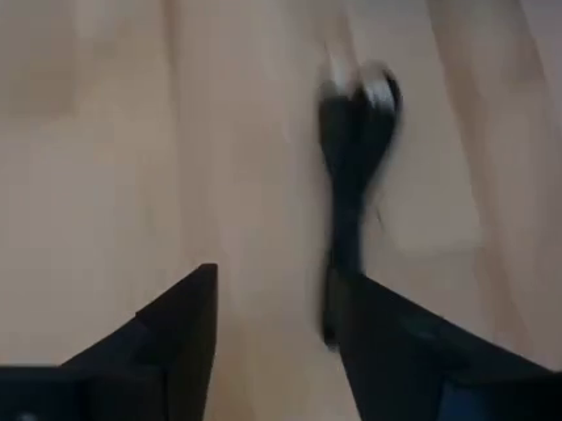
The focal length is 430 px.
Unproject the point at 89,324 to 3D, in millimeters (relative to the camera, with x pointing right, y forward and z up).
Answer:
(-80, 170, -48)

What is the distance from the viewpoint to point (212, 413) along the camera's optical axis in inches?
6.56

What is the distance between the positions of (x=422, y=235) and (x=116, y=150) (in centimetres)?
14.4

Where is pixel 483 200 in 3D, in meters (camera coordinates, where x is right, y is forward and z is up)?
(0.092, 0.202, 0.005)

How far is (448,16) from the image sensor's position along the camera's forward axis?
226 millimetres

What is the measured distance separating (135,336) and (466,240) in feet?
0.55

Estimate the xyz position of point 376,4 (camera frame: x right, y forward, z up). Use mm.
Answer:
(48, 224, 106)

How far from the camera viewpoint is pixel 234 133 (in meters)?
0.20

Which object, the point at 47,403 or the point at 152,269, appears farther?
the point at 152,269

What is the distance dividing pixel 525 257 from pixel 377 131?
0.09 metres

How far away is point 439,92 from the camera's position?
21.4cm

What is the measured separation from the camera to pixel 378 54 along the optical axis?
0.22m

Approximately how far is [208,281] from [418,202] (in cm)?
13.3

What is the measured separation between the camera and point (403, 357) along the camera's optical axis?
0.07m

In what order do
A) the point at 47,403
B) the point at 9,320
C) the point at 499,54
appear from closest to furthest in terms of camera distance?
1. the point at 47,403
2. the point at 9,320
3. the point at 499,54

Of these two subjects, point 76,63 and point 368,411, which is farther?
point 76,63

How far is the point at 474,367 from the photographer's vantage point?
0.06 metres

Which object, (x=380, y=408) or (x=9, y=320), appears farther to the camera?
(x=9, y=320)

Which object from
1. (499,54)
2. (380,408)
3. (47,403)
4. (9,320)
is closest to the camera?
(47,403)

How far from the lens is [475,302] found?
0.19 metres

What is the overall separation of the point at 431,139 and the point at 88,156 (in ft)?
0.53

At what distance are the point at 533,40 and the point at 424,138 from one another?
0.08 meters

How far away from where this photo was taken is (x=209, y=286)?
3.54 inches
